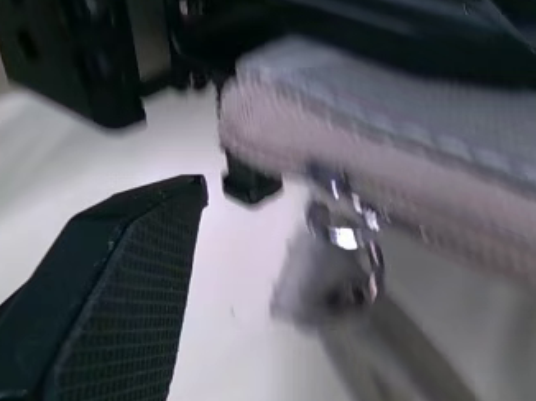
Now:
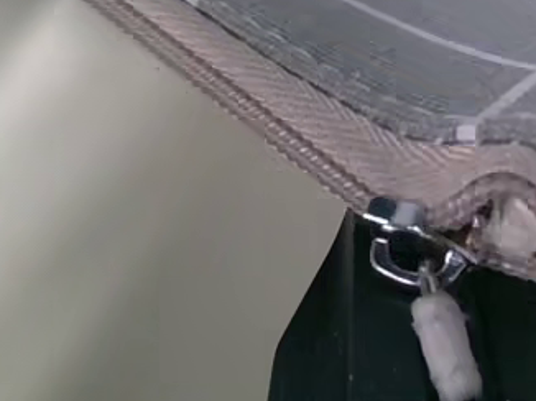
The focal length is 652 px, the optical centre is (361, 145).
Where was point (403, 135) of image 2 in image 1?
moved
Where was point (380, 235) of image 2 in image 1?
moved
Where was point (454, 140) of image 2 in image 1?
moved
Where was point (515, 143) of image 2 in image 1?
moved
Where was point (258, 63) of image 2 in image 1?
moved
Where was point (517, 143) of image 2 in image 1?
moved
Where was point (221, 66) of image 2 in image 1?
moved
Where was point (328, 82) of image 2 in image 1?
moved
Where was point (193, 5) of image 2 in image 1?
moved
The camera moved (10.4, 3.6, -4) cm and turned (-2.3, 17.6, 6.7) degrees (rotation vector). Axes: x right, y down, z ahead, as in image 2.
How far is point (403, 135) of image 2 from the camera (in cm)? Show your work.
Match in image 1: it moved, so can't triangulate
Estimated depth ≈ 7.3 cm
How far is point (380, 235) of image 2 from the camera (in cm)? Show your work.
Match in image 1: it moved, so can't triangulate
Estimated depth ≈ 7.0 cm
